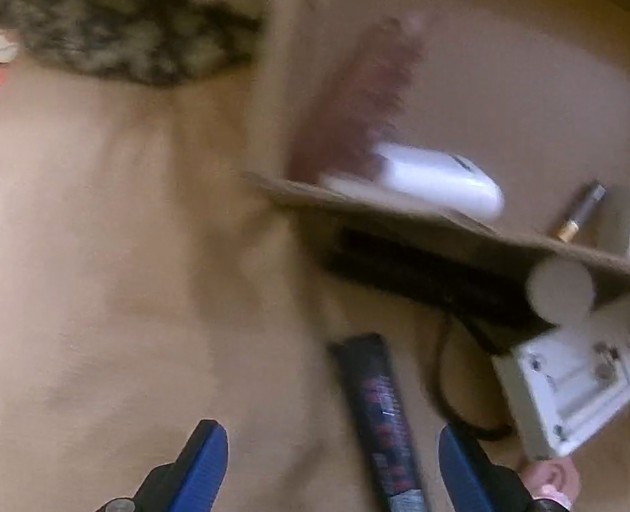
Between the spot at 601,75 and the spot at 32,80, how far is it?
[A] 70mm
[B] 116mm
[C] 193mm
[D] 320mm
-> D
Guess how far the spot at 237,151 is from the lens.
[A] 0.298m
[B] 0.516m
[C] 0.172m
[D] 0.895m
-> C
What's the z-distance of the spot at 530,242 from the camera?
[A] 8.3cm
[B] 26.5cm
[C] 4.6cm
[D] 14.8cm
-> A
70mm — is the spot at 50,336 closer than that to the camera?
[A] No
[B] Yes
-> A
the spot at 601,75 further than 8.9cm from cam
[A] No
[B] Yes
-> B
